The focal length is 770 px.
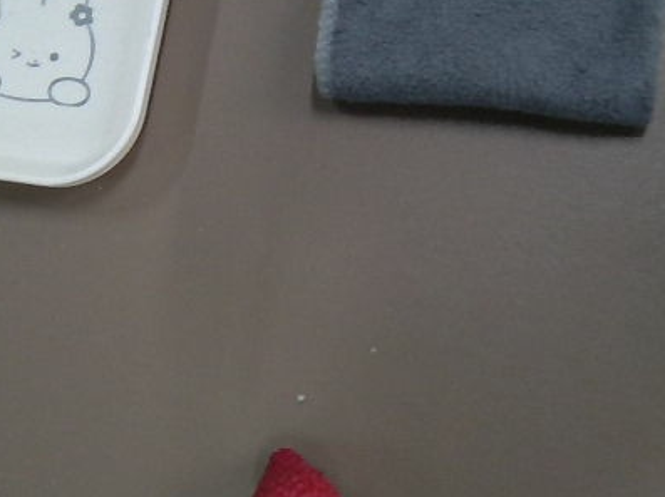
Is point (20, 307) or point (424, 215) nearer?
point (424, 215)

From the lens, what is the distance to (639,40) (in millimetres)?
269

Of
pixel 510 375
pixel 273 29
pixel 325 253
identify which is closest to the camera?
pixel 510 375

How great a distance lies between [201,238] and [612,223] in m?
0.15

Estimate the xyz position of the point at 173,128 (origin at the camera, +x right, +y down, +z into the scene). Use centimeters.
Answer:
(-6.3, -4.8, 31.1)

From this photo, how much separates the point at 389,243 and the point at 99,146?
12.3cm

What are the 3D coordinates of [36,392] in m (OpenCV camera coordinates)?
(-0.114, 0.056, 0.301)

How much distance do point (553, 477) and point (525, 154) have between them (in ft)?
0.38

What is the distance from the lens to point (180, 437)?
287 millimetres

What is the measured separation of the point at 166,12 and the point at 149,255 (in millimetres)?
100

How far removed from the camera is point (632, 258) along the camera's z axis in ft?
0.88

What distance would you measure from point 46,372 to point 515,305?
0.18 metres

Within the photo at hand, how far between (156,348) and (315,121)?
4.17 inches

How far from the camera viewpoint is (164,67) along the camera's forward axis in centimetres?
31.6

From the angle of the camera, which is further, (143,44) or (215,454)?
(143,44)

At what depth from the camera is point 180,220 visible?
303 mm

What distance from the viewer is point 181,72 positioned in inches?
12.37

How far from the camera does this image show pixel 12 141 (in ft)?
1.05

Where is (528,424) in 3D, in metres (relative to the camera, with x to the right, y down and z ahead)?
(0.068, 0.061, 0.264)

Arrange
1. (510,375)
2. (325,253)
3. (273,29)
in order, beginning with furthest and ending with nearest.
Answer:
1. (273,29)
2. (325,253)
3. (510,375)

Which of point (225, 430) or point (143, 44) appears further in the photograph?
point (143, 44)

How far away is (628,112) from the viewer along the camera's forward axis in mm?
267

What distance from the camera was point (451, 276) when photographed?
27.8 cm
